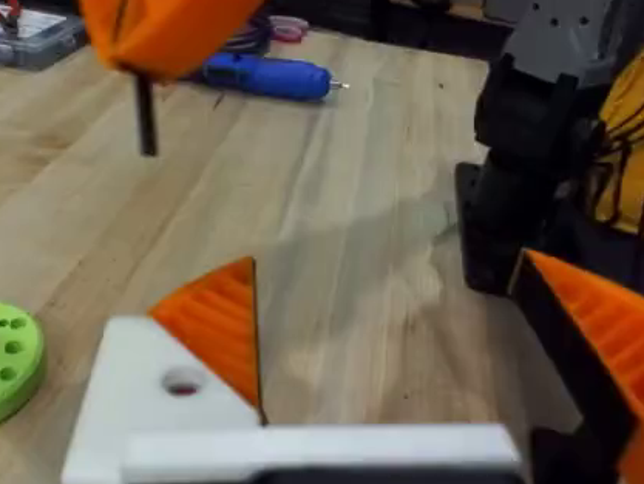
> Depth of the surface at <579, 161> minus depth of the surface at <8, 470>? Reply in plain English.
Compared with the surface at <8, 470>, the surface at <579, 161> is farther from the lens by 0.176 m.
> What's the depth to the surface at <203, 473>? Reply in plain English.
The depth of the surface at <203, 473> is 0.099 m.
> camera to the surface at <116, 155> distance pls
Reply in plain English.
In camera coordinates, the surface at <116, 155> has a depth of 0.527 m.
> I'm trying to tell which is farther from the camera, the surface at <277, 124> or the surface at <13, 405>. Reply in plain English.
For the surface at <277, 124> versus the surface at <13, 405>, the deeper object is the surface at <277, 124>.
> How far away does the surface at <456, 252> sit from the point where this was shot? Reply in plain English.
Measured from the camera, the surface at <456, 252> is 0.491 m away.
